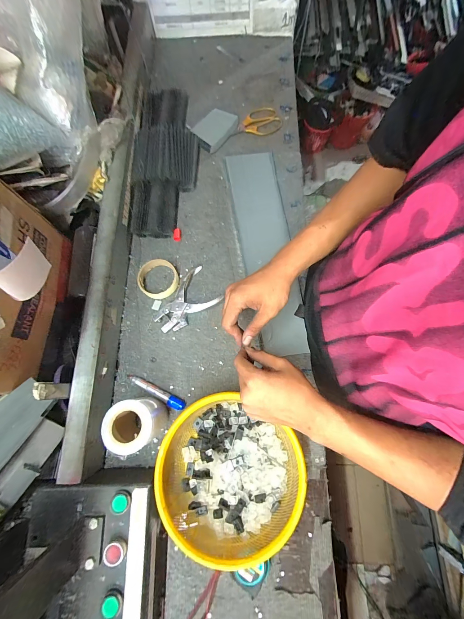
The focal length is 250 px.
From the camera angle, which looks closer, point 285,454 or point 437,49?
point 285,454

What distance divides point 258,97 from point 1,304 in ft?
2.584

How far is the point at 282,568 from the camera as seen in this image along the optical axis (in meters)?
0.426

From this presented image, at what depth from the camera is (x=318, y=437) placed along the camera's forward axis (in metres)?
0.330

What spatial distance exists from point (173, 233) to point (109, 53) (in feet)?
1.576

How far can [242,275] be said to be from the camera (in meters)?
0.565

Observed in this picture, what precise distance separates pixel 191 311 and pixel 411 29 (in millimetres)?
2045

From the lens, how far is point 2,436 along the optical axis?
0.375m

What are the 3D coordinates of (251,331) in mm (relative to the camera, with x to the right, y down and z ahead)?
(31, 36, 406)

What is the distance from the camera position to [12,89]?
1.432 ft

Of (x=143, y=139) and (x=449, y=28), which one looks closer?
(x=143, y=139)

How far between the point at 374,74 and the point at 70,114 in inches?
70.25

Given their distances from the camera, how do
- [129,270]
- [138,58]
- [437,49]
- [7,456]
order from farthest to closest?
[437,49], [138,58], [129,270], [7,456]

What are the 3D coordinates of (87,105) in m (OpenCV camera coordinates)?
(-0.277, -0.391, 0.486)

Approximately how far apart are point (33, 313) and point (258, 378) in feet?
1.280

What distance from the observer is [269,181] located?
635mm

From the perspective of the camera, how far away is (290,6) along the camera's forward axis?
70.5 cm

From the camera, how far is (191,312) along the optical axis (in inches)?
21.43

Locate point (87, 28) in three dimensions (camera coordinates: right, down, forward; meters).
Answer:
(-0.314, -0.613, 0.554)

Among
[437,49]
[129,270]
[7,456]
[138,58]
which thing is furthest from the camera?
[437,49]

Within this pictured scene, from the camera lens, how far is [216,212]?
62.4 cm

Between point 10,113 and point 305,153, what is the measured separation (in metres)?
1.624
